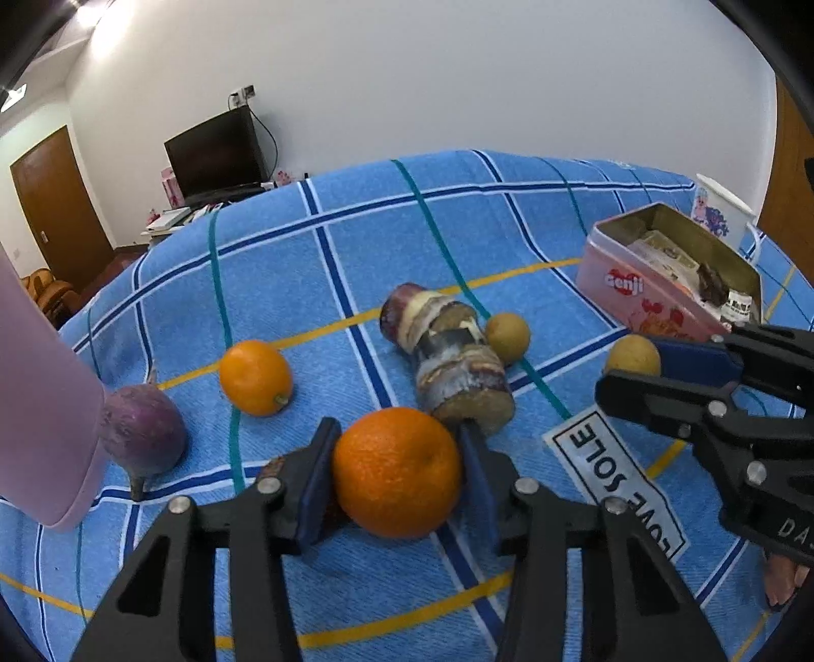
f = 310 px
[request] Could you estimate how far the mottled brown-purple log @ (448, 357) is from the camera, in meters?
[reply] The distance from the camera to the mottled brown-purple log @ (448, 357) is 0.124 meters.
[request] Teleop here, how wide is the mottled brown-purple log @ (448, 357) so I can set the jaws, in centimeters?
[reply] From the image, the width of the mottled brown-purple log @ (448, 357) is estimated at 3.6 centimeters.
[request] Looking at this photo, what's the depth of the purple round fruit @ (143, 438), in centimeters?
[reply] Looking through the camera, the purple round fruit @ (143, 438) is about 10.5 centimeters away.
